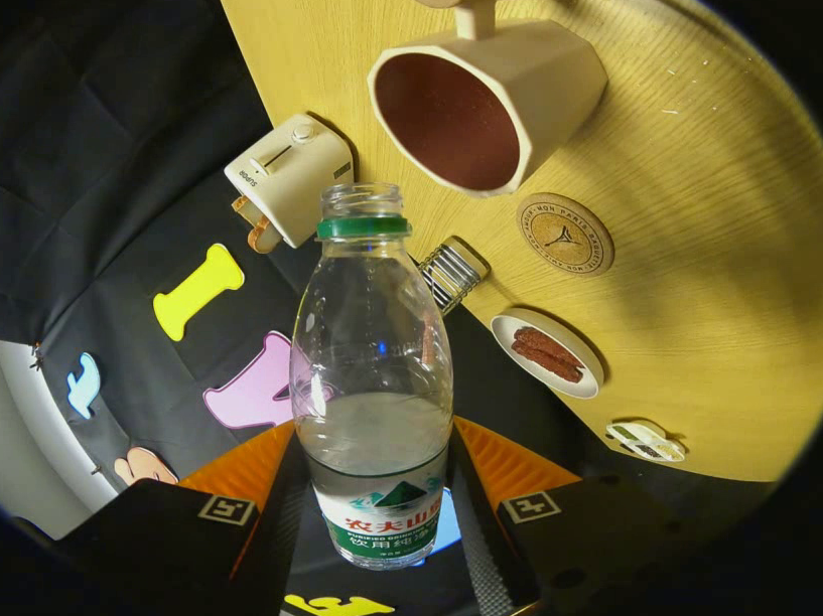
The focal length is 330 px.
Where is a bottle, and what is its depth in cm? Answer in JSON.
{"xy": [371, 371], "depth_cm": 9.7}
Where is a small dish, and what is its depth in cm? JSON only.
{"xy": [519, 318], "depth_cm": 41.2}
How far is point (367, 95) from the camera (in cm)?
29.1
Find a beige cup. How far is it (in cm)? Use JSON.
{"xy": [497, 71], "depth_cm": 8.0}
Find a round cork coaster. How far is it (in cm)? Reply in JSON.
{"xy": [563, 231], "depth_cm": 25.7}
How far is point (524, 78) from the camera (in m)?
0.08
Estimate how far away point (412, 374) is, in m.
0.10
